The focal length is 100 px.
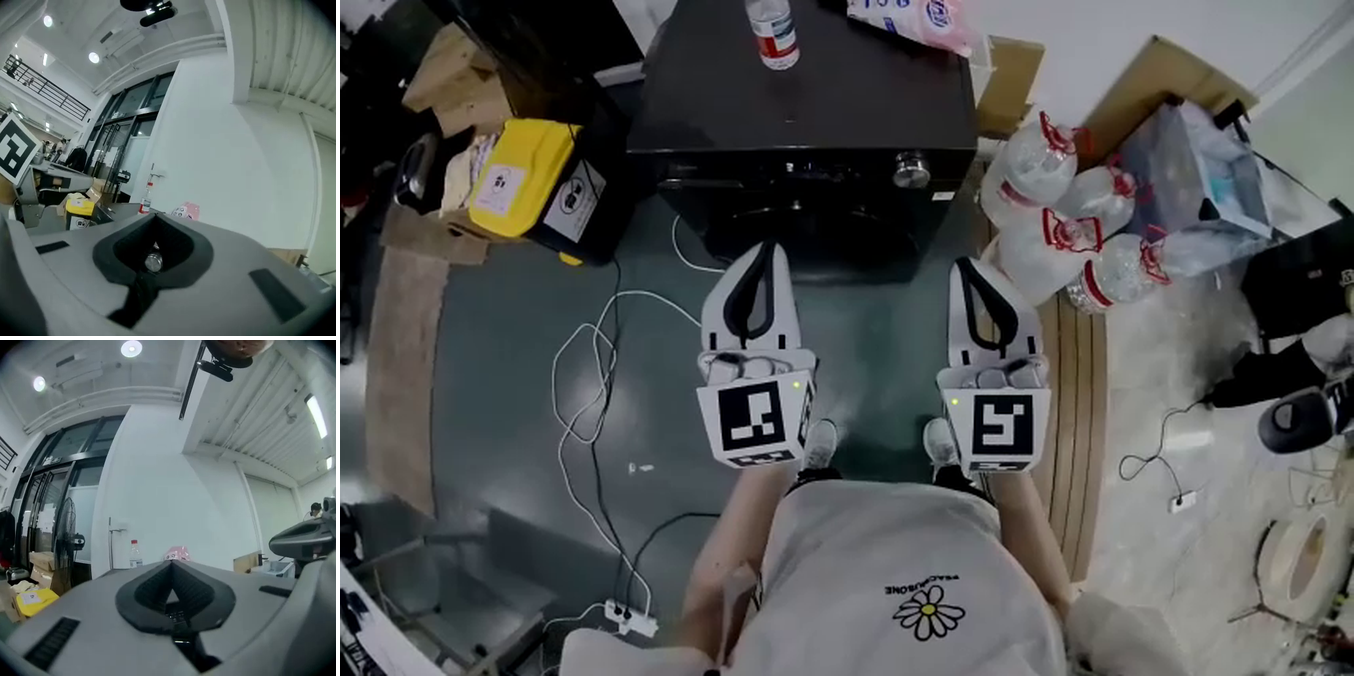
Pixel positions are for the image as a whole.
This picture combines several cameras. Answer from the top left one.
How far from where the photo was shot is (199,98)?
1310mm

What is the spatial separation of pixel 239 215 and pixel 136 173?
5.357 ft

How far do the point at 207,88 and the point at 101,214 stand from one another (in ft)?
6.67

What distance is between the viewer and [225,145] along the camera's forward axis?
1013 millimetres

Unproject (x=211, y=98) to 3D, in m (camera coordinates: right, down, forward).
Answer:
(0.656, -1.000, 1.223)

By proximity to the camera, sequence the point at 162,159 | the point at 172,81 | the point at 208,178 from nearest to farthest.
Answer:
1. the point at 208,178
2. the point at 162,159
3. the point at 172,81

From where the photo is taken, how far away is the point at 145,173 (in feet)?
4.28

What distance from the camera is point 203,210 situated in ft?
3.08

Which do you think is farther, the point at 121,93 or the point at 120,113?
the point at 121,93

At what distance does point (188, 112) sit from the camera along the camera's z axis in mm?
1319

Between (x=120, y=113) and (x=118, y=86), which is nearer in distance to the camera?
(x=120, y=113)

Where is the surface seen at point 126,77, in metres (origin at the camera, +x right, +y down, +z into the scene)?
(-1.553, -3.587, 2.832)

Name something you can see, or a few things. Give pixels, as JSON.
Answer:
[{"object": "dial", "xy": [154, 262]}]

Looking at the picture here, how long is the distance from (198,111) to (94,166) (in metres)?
2.78

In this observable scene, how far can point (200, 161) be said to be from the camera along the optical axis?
3.539 ft

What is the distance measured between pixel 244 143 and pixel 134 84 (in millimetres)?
4205

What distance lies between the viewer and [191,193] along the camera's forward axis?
1030mm
